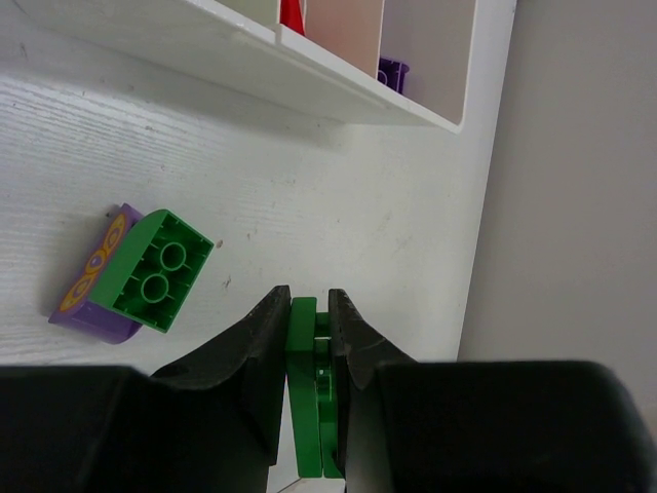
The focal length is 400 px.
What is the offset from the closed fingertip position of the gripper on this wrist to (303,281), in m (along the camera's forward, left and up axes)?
(0.175, 0.016, -0.008)

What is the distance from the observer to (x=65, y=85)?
17.1cm

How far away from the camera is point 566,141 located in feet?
2.23

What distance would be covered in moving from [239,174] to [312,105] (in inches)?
2.54

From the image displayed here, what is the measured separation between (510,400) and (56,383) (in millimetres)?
37

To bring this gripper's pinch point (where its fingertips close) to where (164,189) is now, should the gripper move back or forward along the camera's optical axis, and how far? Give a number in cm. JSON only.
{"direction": "forward", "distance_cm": 6.6}

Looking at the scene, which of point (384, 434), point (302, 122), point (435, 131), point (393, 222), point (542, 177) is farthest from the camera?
point (542, 177)

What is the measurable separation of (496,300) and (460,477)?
2.496ft

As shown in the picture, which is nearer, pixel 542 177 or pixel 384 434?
pixel 384 434

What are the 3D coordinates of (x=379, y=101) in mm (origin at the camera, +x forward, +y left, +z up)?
(216, -26, 82)

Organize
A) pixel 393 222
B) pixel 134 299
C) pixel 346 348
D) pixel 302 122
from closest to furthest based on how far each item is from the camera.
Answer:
pixel 346 348
pixel 134 299
pixel 302 122
pixel 393 222

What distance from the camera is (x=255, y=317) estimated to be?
4.34 inches

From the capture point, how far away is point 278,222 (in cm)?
29.1

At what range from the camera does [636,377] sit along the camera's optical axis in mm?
603

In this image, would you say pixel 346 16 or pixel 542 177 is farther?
pixel 542 177

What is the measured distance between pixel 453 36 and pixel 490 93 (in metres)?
0.40

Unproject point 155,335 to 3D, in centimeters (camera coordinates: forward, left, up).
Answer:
(22.4, 9.8, -4.6)

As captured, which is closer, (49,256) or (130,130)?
(49,256)

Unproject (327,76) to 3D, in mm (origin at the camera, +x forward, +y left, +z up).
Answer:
(179, 1, 79)

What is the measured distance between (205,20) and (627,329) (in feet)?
2.37

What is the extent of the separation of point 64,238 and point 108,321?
4.2cm

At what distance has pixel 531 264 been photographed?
2.293 feet

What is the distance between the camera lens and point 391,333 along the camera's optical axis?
47.2cm

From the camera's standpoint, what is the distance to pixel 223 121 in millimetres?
239

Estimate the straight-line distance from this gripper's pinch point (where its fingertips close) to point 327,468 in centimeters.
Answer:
6.5

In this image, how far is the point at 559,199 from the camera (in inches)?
26.72

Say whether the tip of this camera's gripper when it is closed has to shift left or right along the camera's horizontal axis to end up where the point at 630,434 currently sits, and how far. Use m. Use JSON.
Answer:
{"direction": "right", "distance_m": 0.029}
